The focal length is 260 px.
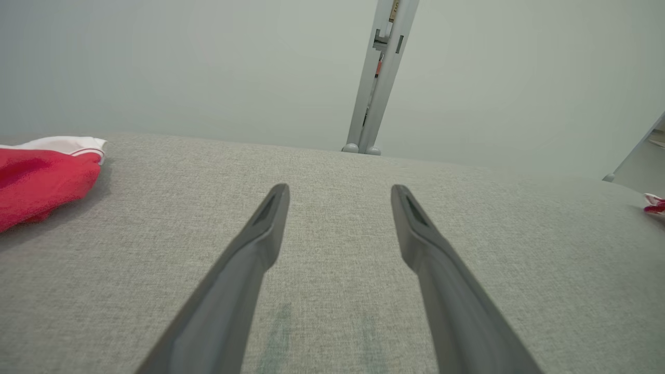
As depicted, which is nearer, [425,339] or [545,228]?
[425,339]

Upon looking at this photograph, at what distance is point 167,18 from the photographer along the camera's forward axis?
44.2cm

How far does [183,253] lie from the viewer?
164 millimetres

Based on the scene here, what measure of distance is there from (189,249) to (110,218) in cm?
6.8

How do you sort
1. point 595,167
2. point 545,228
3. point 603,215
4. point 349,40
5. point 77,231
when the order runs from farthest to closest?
point 595,167 → point 349,40 → point 603,215 → point 545,228 → point 77,231

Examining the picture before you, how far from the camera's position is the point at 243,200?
21.5cm

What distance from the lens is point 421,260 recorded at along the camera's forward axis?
7.6 centimetres

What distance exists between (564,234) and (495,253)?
11.2 cm

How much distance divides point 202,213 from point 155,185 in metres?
0.057

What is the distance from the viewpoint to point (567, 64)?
596 mm

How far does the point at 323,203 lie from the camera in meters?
0.230

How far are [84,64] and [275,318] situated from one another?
623mm

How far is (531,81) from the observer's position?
1.996 ft

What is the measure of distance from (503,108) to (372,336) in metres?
0.705

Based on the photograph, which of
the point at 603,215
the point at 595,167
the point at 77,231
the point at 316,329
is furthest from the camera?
the point at 595,167

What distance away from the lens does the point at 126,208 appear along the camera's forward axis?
7.38 inches

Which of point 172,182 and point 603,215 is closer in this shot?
point 172,182

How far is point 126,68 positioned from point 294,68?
327 millimetres

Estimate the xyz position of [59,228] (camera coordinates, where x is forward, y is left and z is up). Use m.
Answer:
(0.162, 0.186, -0.034)

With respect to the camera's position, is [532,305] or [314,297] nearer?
[314,297]

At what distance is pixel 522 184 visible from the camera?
351 millimetres

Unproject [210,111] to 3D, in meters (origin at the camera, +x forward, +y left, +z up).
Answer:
(0.548, 0.267, 0.147)

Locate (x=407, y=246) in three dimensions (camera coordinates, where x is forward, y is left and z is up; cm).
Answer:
(8.3, -2.4, -2.2)
